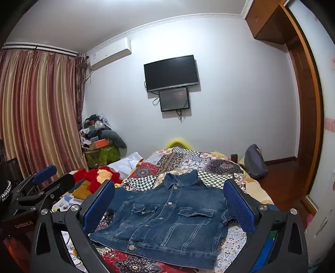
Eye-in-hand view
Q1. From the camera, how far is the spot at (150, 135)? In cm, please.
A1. 197

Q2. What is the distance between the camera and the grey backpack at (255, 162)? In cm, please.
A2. 143

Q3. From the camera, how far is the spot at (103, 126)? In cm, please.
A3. 189

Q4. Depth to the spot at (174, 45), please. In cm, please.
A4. 153

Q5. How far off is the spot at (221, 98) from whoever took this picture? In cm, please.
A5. 160

